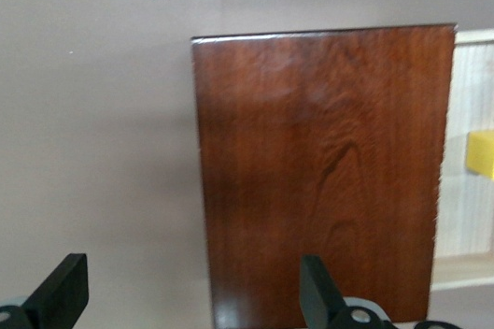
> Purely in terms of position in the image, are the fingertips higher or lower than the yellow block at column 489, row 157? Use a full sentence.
The fingertips are lower in the image.
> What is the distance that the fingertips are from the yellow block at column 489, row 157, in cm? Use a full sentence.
The separation between the fingertips and the yellow block at column 489, row 157 measures 43.5 centimeters.
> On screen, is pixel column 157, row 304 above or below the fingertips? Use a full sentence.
Pixel column 157, row 304 appears below the fingertips in the shot.
